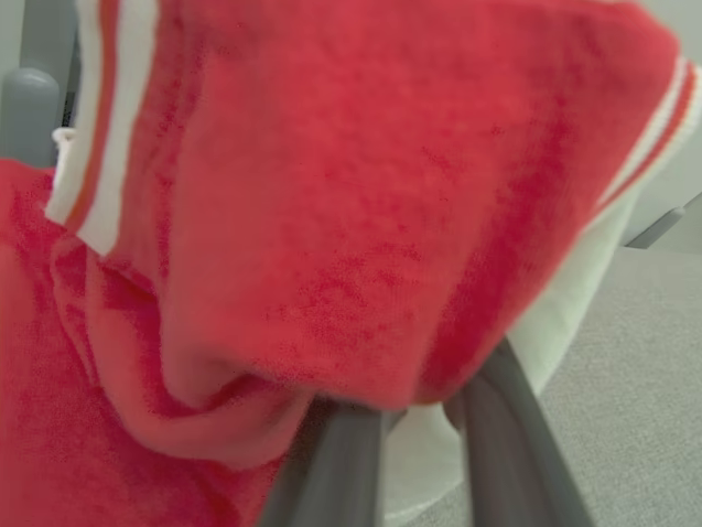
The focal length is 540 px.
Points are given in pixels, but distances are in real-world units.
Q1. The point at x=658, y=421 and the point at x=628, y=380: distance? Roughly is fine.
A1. 1 inch

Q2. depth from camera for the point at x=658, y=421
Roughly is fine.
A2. 12 inches

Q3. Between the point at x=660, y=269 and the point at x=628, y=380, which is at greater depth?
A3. the point at x=660, y=269

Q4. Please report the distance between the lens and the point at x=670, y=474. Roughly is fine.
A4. 11 inches

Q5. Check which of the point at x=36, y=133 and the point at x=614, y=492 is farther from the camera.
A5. the point at x=36, y=133

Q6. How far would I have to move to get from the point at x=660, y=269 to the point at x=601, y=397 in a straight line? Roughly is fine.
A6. 8 inches

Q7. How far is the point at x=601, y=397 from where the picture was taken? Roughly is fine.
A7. 12 inches

